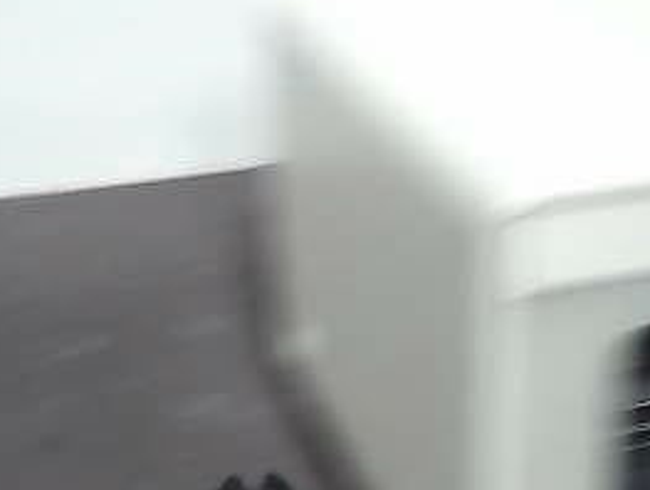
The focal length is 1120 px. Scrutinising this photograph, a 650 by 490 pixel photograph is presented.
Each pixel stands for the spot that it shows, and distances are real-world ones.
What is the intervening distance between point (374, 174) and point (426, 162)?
44mm

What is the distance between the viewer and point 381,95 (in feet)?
1.09

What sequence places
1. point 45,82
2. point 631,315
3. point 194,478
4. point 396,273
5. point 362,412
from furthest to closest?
point 45,82, point 194,478, point 362,412, point 396,273, point 631,315

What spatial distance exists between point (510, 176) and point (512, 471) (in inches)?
3.51

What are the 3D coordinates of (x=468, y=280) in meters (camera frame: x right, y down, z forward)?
(0.037, 0.009, 0.292)

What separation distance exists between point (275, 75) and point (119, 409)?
18.6 cm

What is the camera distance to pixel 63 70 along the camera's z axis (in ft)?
2.27

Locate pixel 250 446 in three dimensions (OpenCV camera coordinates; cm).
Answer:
(-3.4, 9.1, 50.6)

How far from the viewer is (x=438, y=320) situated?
31.7 centimetres

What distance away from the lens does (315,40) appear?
384 mm

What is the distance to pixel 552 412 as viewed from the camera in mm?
308

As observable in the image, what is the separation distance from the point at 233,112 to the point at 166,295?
0.560 ft

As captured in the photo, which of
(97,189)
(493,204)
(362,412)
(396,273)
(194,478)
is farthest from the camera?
(97,189)

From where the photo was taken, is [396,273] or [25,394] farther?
[25,394]

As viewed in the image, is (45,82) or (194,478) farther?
(45,82)

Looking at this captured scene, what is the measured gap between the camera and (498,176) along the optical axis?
276mm

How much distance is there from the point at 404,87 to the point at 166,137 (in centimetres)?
42.6

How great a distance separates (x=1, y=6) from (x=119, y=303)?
0.653ft

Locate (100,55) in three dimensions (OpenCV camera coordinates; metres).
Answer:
(-0.141, -0.119, 0.696)

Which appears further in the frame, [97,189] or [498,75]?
[97,189]

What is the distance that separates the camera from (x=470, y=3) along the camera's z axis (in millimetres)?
409

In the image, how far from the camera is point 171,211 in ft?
2.34

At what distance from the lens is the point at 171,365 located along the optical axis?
0.56 meters
